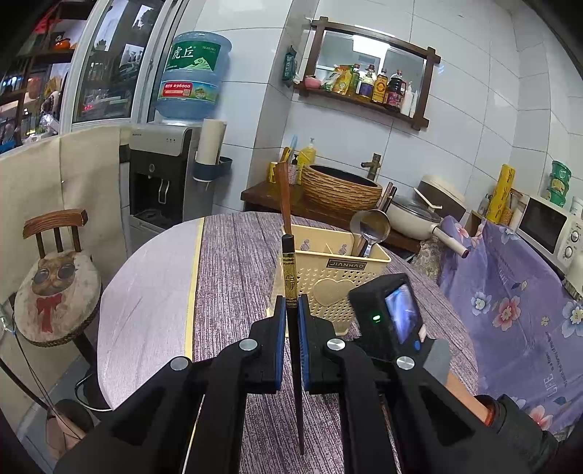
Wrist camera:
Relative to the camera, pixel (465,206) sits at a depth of 91.6 cm.
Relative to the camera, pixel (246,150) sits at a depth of 87.9 cm.
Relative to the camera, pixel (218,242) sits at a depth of 49.9 cm.
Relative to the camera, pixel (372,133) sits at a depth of 106.6 cm.
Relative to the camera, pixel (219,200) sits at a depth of 99.9 cm.
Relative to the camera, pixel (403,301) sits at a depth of 17.4 cm.
